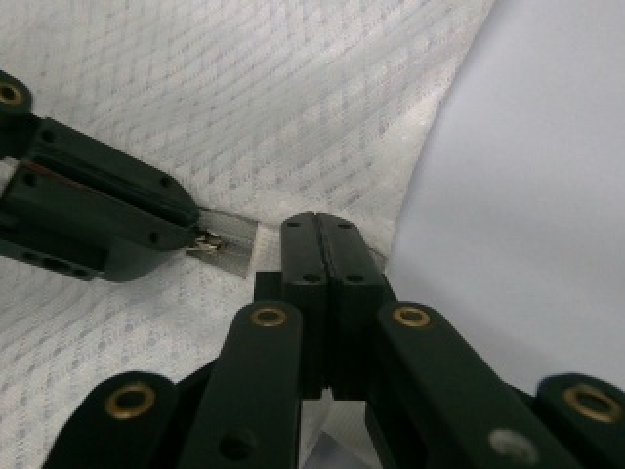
> Could you figure out which of the surface at (254, 20) and the surface at (305, 237) is farther away?
the surface at (254, 20)
> What's the depth of the surface at (545, 321) in this frame? Measure in centimetres.
11.0cm
> How far does the camera sit from the surface at (518, 114)? Measure in centimetres.
12.9cm
> Checking: how far is the surface at (569, 157) from my camera right now? Measure in centimetres.
12.4cm
> I'd like the distance from the camera to the surface at (512, 149). Measure in centimetres.
12.6cm
> Tell me how far into the scene the surface at (229, 217) sits, measured from the camera. Measure in centimetres.
12.0cm
